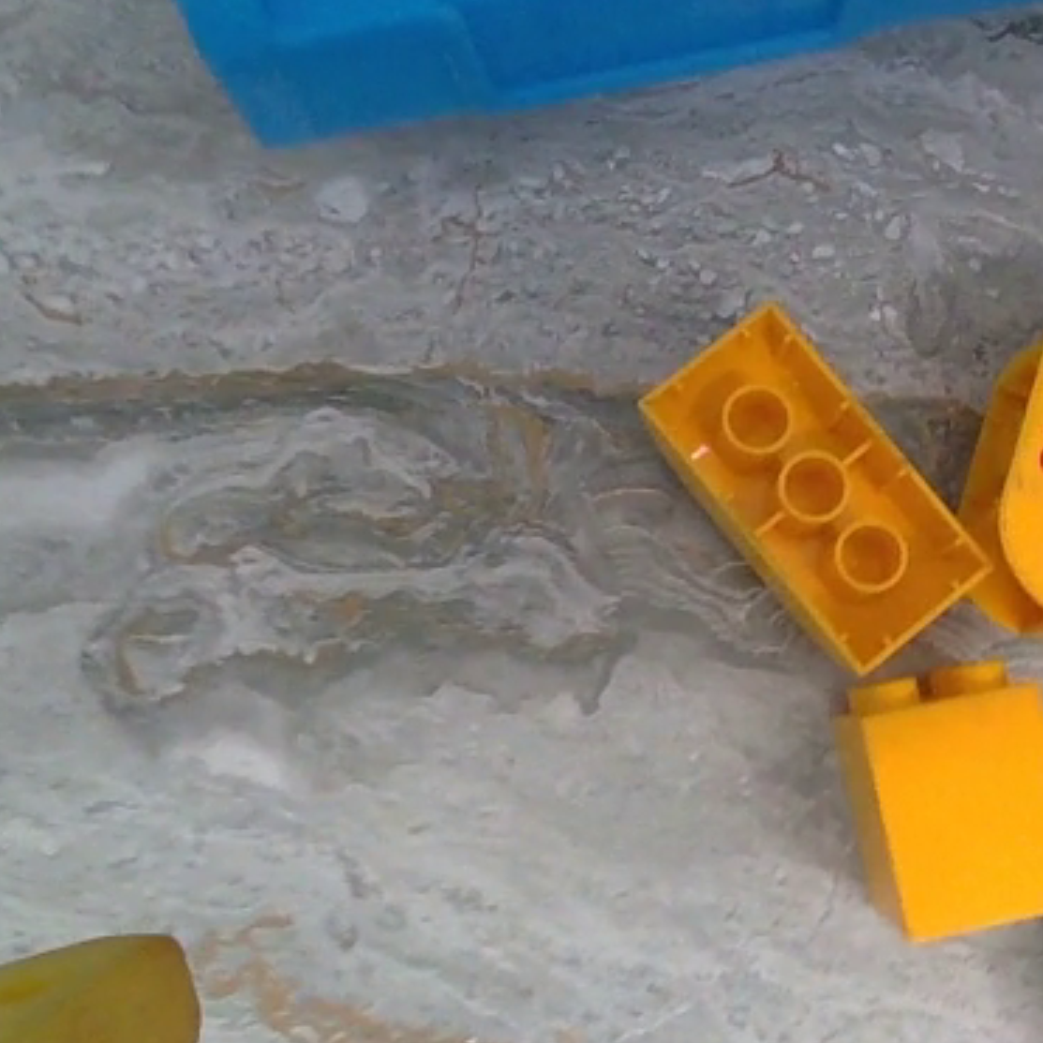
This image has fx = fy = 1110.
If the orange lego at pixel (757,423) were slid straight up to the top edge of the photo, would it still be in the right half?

Yes.

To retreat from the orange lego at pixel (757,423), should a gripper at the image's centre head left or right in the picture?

Left.

